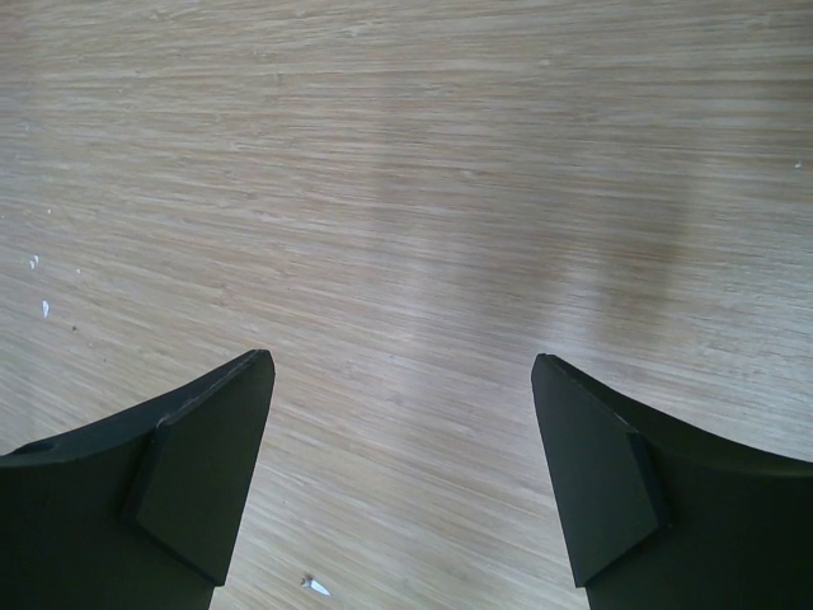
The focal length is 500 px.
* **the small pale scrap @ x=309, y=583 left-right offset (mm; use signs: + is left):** 65
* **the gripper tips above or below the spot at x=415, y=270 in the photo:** below
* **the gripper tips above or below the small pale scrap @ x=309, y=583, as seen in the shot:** above
